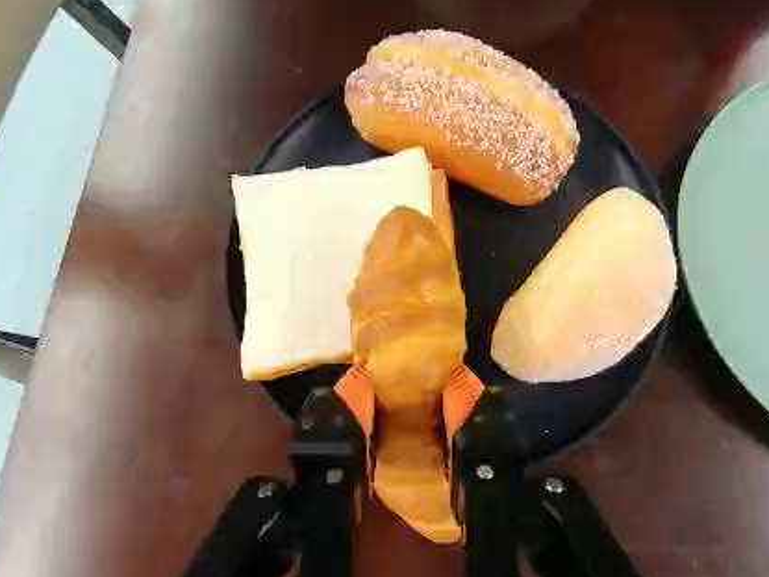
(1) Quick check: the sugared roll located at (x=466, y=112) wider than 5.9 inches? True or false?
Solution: false
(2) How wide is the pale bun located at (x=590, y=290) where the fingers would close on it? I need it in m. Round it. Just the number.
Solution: 0.06
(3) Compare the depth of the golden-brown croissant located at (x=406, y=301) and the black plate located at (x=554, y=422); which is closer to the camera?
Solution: golden-brown croissant
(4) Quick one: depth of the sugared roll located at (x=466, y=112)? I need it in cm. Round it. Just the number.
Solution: 23
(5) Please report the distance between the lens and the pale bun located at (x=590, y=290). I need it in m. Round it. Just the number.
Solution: 0.21
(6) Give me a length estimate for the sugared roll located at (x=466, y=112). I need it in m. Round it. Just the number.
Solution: 0.13
